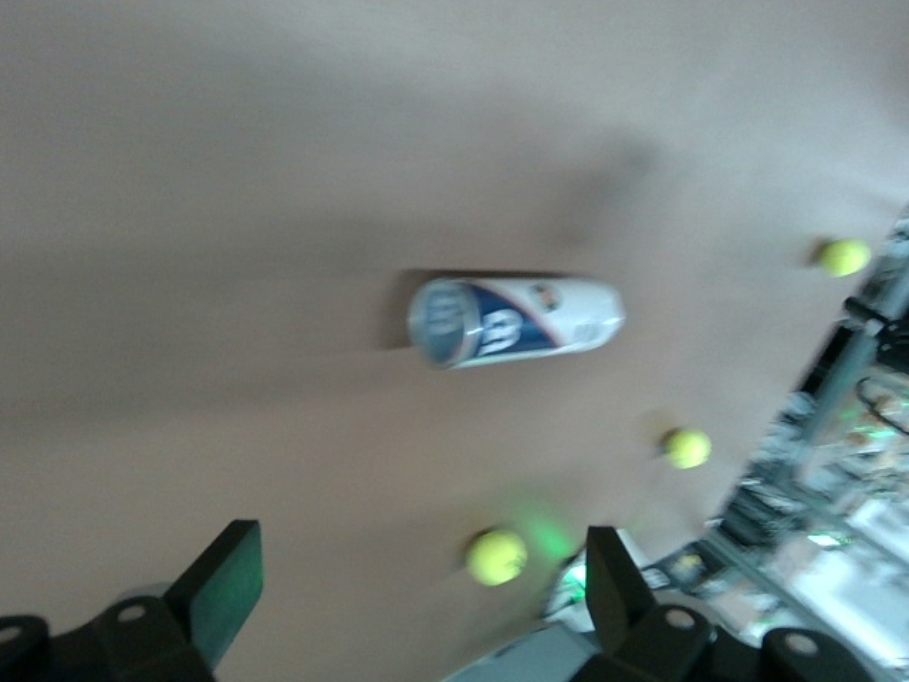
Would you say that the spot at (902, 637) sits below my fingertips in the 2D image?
yes

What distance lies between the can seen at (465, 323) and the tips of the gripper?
~27.6 centimetres

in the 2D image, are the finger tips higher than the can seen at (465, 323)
no

